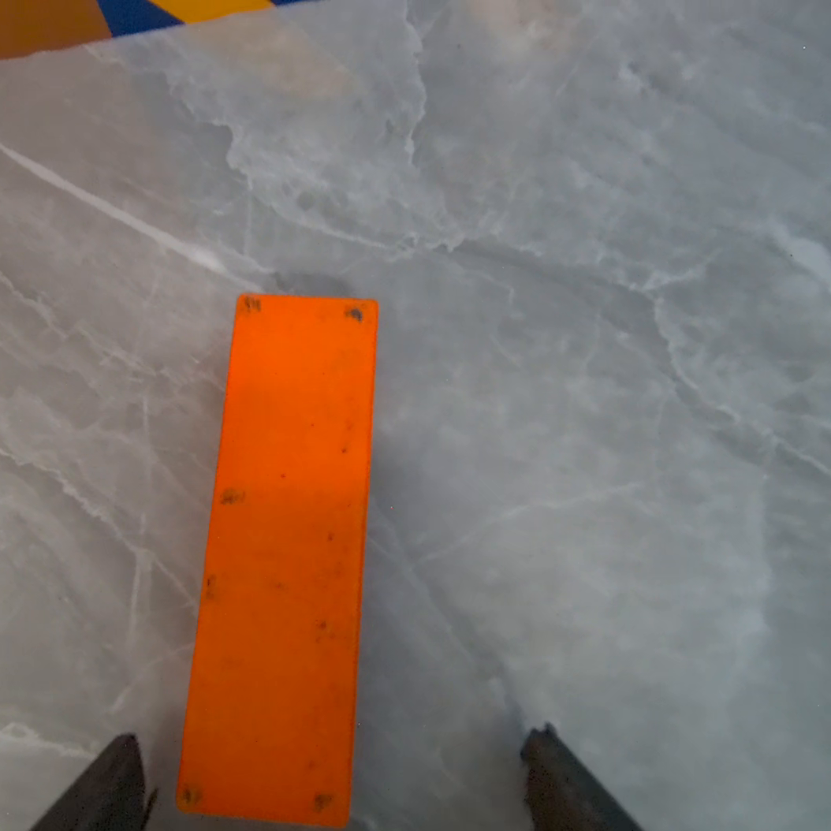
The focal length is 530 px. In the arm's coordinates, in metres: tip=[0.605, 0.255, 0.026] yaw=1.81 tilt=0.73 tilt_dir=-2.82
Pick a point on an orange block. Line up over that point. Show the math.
Orange block: at (270, 717)
Spot straight below the gripper: (340, 765)
Gap right in the image ≈ -0.011 m
Gap up in the image ≈ 0.009 m
Image right, in the arm's axes = (cos(yaw), sin(yaw)) = (cos(1.81), sin(1.81)) = (-0.237, 0.972)
Image up, in the arm's axes = (-sin(yaw), cos(yaw)) = (-0.972, -0.237)
Move = gap right * image right + gap up * image up = -0.011 * (-0.237, 0.972) + 0.009 * (-0.972, -0.237) = (-0.006, -0.013) m
Target = tip + move = (0.605, 0.255) + (-0.006, -0.013) = (0.599, 0.242) m
Length of the move = sqrt((-0.006)^2 + (-0.013)^2) = 0.014 m
Lined up before the move (within 0.02 m)? 0.014 < 0.02, so yes
